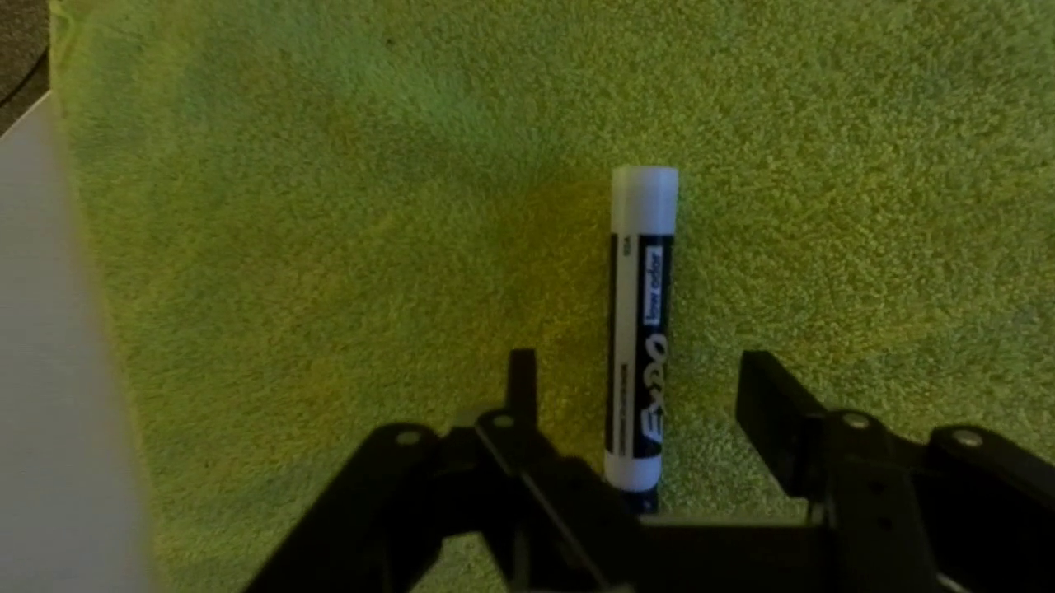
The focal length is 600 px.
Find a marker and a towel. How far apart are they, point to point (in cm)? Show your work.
Marker: at (643, 184), depth ~ 16.6 cm
Towel: at (346, 157), depth ~ 19.8 cm
Offset across the image ~ 9.2 cm
Depth offset = 19.8 - 16.6 = 3.2 cm
Distance = sqrt(offset across the image**2 + depth offset**2) = sqrt(9.2**2 + 3.2**2) = 9.7 cm
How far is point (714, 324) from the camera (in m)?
0.18
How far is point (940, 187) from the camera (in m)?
0.16
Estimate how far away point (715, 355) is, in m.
0.18
